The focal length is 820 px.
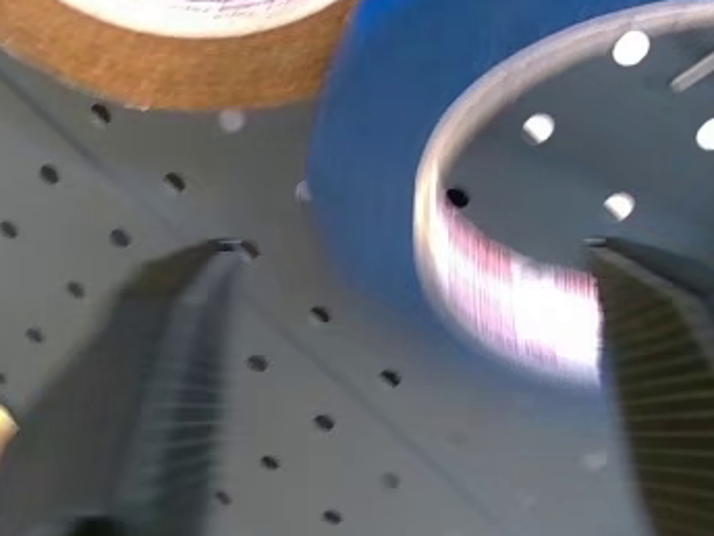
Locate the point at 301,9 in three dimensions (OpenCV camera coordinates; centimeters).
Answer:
(-0.8, -4.0, 12.3)

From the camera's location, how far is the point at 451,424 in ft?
0.714

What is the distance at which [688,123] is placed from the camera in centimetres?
15.6

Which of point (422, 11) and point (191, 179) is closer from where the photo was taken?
point (422, 11)

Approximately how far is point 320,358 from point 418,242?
0.071m

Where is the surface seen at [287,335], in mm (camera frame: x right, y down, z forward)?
(-18, 17, 214)

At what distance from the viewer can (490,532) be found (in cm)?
23.4

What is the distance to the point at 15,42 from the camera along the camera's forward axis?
0.140 metres

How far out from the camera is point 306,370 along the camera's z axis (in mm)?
219

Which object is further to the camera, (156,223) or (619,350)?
(156,223)

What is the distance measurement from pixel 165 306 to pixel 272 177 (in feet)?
0.373

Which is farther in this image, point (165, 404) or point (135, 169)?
point (135, 169)

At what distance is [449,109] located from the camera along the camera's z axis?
0.124 metres

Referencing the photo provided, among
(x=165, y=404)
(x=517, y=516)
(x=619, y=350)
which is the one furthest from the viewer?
(x=517, y=516)

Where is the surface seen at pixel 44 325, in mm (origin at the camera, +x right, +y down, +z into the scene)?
(-89, 16, 232)

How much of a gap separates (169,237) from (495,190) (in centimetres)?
8.4

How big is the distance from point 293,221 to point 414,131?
0.233 ft

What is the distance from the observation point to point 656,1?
0.333 feet

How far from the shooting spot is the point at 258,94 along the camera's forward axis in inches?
5.28

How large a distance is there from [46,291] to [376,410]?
0.316 ft

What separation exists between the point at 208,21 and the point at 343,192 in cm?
3.8

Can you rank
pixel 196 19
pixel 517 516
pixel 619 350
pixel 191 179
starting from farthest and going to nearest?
1. pixel 517 516
2. pixel 191 179
3. pixel 196 19
4. pixel 619 350

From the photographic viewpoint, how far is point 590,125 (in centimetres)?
16.2
